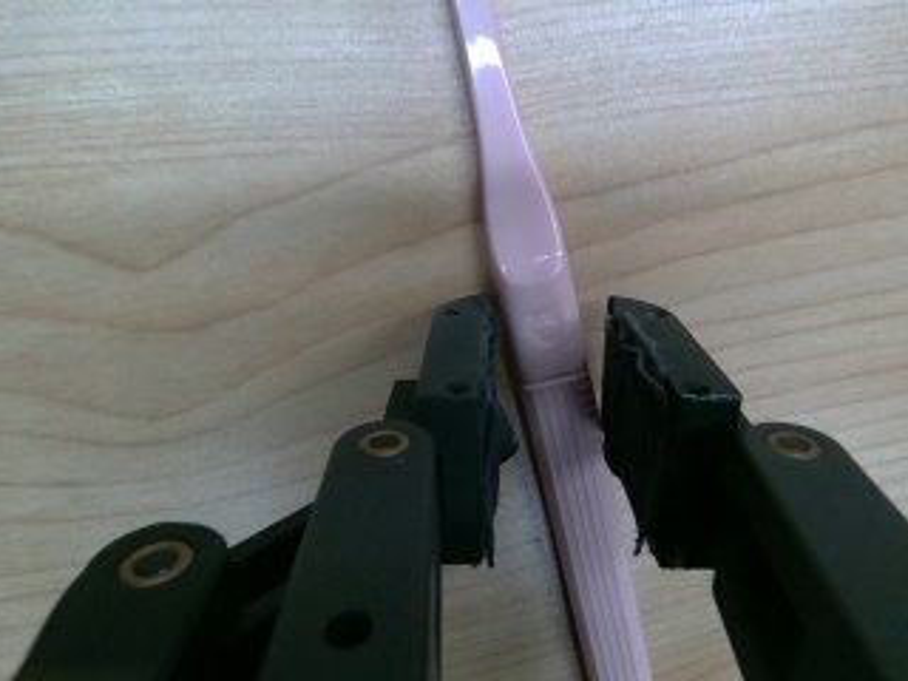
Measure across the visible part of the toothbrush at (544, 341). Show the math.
Real size ≈ 1.1 cm
Edges: (513, 348), (582, 333)
Apparent size = √((582 - 513)² + (348 - 333)²) = 71 px
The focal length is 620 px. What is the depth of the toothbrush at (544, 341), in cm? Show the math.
Depth = focal length · real size / apparent size = 620 · 1.1 / 71 = 9.6 cm
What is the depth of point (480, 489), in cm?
7.4
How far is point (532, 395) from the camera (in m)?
0.094
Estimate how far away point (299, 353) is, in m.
0.102
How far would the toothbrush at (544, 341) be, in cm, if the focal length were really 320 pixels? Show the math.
Depth = focal length · real size / apparent size = 320 · 1.1 / 71 = 5.0 cm
